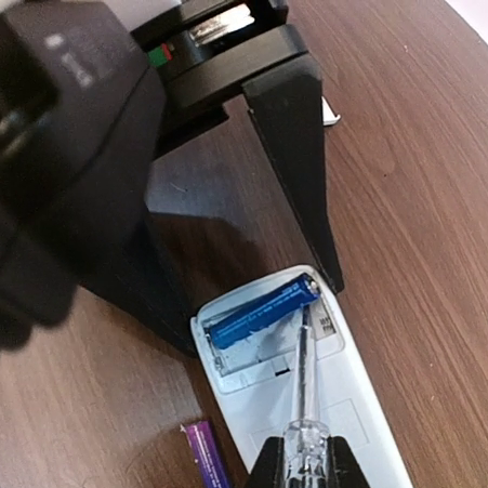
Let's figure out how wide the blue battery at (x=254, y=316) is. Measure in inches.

0.4 in.

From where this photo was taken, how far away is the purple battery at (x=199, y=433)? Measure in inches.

5.1 in.

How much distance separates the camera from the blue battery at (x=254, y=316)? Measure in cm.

12.6 cm.

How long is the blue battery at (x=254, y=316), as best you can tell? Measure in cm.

4.3 cm.

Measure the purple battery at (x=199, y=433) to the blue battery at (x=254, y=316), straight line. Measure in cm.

5.5 cm.

